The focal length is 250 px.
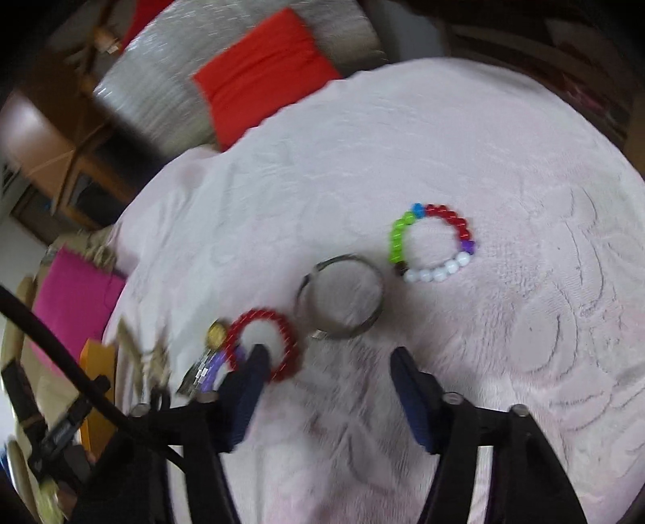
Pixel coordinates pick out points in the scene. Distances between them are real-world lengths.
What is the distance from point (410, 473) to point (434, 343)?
73 millimetres

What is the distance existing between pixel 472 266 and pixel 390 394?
0.293 ft

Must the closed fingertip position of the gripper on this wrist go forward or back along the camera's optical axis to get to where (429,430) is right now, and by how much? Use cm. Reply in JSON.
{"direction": "back", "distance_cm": 6.3}

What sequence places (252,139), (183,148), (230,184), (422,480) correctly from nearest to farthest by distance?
(422,480)
(230,184)
(252,139)
(183,148)

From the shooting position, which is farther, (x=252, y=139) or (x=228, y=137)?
(x=228, y=137)

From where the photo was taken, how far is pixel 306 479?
0.371 feet

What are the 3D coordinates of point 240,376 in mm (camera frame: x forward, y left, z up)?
(90, 34, -37)

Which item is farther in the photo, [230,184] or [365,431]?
[230,184]

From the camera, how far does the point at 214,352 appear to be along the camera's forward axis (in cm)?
18.1

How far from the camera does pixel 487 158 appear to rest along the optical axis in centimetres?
15.2

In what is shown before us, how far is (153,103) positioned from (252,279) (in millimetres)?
988

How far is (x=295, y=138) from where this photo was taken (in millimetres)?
311

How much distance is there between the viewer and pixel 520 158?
0.137 m

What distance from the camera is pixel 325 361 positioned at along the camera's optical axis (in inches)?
5.72

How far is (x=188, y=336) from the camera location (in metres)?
0.223

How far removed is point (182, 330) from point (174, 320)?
0.096 ft

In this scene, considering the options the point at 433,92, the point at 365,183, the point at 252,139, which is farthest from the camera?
the point at 252,139

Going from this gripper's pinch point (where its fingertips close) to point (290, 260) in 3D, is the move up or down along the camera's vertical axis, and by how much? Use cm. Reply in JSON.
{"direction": "up", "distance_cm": 5.5}

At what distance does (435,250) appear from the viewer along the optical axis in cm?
14.8

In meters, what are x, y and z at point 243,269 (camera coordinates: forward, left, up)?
(0.219, 0.076, 0.012)

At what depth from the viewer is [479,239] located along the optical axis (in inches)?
5.26

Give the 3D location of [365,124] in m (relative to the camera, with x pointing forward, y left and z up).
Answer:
(0.246, -0.047, 0.187)

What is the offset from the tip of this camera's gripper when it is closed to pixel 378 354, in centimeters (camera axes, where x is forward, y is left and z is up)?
(0.5, -2.9, -0.4)

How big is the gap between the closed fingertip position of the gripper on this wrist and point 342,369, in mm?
19

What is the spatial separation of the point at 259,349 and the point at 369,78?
1.577ft

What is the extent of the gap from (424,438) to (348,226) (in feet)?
0.502

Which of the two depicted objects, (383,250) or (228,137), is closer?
(383,250)
